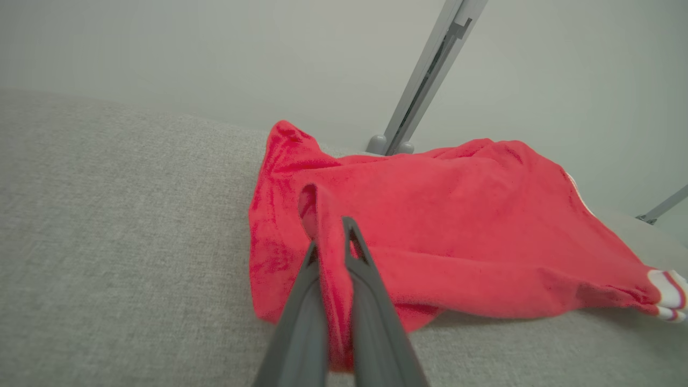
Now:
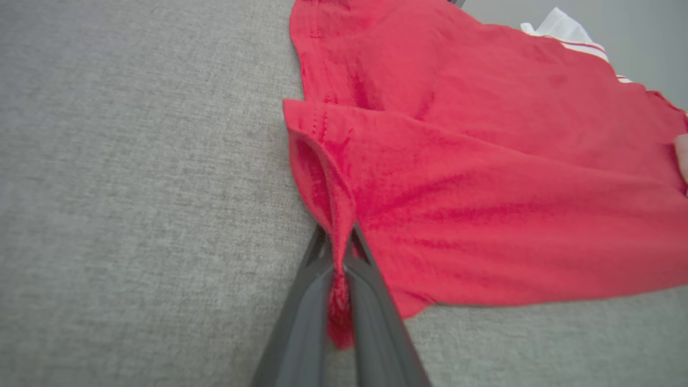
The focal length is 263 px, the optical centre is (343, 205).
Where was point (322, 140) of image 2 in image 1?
moved
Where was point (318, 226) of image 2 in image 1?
moved
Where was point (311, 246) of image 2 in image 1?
moved
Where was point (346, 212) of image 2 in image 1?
moved
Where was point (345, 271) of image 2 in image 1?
moved
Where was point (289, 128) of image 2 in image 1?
moved
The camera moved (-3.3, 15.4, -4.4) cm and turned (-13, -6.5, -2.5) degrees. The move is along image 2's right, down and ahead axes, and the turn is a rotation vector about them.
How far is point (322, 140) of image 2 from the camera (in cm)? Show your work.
Same point in image 1: it moved, so can't triangulate
Estimated depth ≈ 10.8 cm
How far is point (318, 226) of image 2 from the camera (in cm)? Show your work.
Same point in image 1: it moved, so can't triangulate
Estimated depth ≈ 9.6 cm
